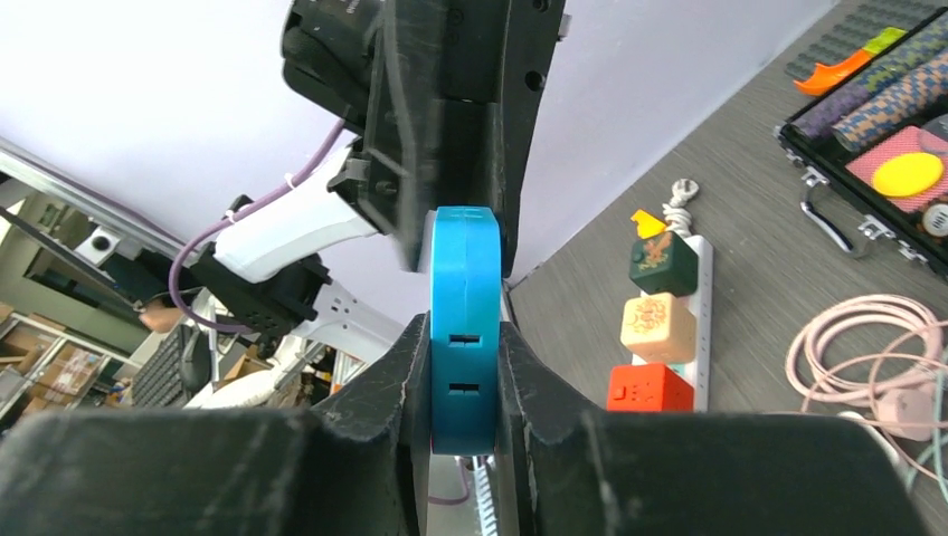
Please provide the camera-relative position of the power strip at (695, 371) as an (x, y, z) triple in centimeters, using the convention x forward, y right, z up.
(49.8, 22.7, -10.5)

